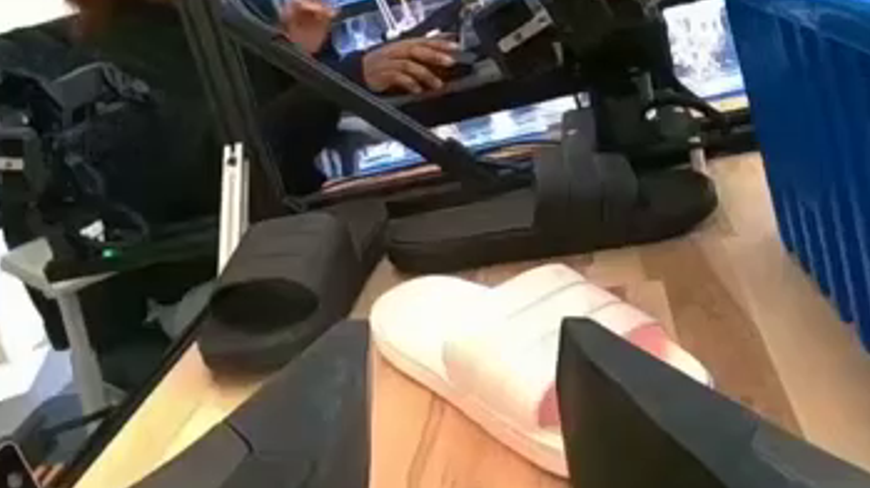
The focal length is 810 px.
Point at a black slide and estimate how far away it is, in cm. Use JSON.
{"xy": [307, 257], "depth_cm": 61.0}
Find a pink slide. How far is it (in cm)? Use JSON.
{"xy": [467, 334], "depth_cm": 43.9}
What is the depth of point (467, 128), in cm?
112.8
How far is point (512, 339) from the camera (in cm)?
41.9
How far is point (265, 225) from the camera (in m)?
0.679
